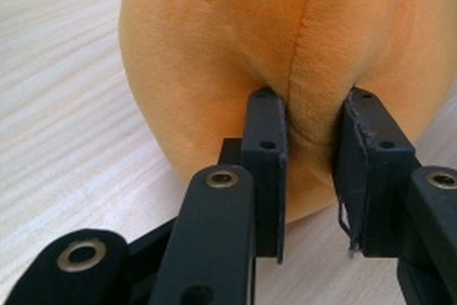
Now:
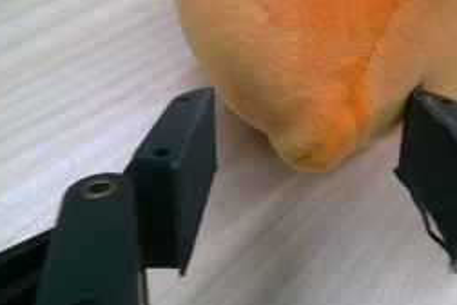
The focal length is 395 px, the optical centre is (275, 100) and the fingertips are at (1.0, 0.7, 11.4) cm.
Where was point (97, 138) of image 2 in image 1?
[107, 169]
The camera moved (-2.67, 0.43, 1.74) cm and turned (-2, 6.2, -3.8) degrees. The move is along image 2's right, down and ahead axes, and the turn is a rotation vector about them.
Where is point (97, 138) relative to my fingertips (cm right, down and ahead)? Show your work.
In image 1: (107, 169)
Lens distortion: small
Without the rotation = (107, 169) rotated by (2, -6.2, 3.8) degrees = (51, 145)
Parallax in x = 51 - 97 = -46 px
Pixels from centre = 51 - 275 = -224 px
Depth = (focal length * move right - pixels from centre * move ahead) / parallax = (395 * (-2.67) - (-224) * 1.74) / (-46) = (-1054.65 - (-389.76)) / (-46) = -664.89 / (-46) = 14.5 cm
Right of the camera = (x - centre x) * depth / focal length = (97 - 275) * 14.5 / 395 = -6.5 cm
Down from the camera = (y - centre y) * depth / focal length = (138 - 100) * 14.5 / 395 = 1.4 cm
From the fingertips = (right, down, depth) - fingertips = (-6.5, 1.4, 14.5) - (1.0, 0.7, 11.4) = (-7.5, 0.7, 3.1) cm
Would closing now pinch that exact spot? no
